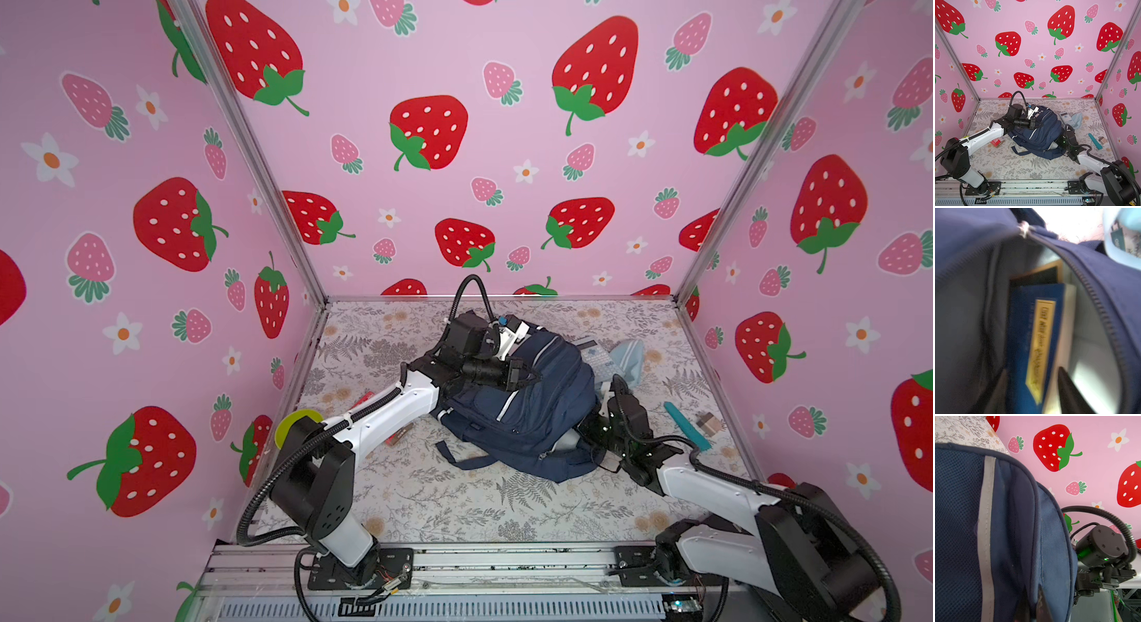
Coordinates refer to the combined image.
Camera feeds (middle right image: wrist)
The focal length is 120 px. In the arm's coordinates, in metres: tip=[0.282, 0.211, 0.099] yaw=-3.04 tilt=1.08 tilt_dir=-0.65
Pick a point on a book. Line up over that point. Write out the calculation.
Book: pixel (1023, 324)
Where the gripper would land: (1044, 370)
Gap right in the picture ≈ -0.034 m
Gap up in the picture ≈ 0.041 m
Picture right, in the arm's axes = (cos(yaw), sin(yaw)) = (cos(-3.04), sin(-3.04)) = (-0.995, -0.101)
Picture up, in the arm's axes = (-sin(yaw), cos(yaw)) = (0.101, -0.995)
Move = gap right · picture right + gap up · picture up = -0.034 · (-0.995, -0.101) + 0.041 · (0.101, -0.995) = (0.038, -0.037) m
Target = tip + move = (0.282, 0.211) + (0.038, -0.037) = (0.320, 0.174) m
Distance to move = √(0.038² + (-0.037)²) = 0.053 m
Already lined up (within 0.02 m)? 0.053 ≥ 0.02, so no
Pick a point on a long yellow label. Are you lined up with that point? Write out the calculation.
Long yellow label: pixel (1041, 341)
Where the gripper would land: (1044, 370)
Gap right in the picture ≈ -0.003 m
Gap up in the picture ≈ 0.023 m
Picture right, in the arm's axes = (cos(yaw), sin(yaw)) = (cos(-3.04), sin(-3.04)) = (-0.995, -0.101)
Picture up, in the arm's axes = (-sin(yaw), cos(yaw)) = (0.101, -0.995)
Move = gap right · picture right + gap up · picture up = -0.003 · (-0.995, -0.101) + 0.023 · (0.101, -0.995) = (0.005, -0.023) m
Target = tip + move = (0.282, 0.211) + (0.005, -0.023) = (0.287, 0.188) m
Distance to move = √(0.005² + (-0.023)²) = 0.024 m
Lined up (within 0.02 m)? 0.024 ≥ 0.02, so no
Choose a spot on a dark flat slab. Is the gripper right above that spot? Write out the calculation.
Dark flat slab: pixel (1040, 274)
Where the gripper would land: (1044, 370)
Gap right in the picture ≈ -0.012 m
Gap up in the picture ≈ 0.094 m
Picture right, in the arm's axes = (cos(yaw), sin(yaw)) = (cos(-3.04), sin(-3.04)) = (-0.995, -0.101)
Picture up, in the arm's axes = (-sin(yaw), cos(yaw)) = (0.101, -0.995)
Move = gap right · picture right + gap up · picture up = -0.012 · (-0.995, -0.101) + 0.094 · (0.101, -0.995) = (0.021, -0.092) m
Target = tip + move = (0.282, 0.211) + (0.021, -0.092) = (0.303, 0.119) m
Distance to move = √(0.021² + (-0.092)²) = 0.094 m
Lined up (within 0.02 m)? 0.094 ≥ 0.02, so no
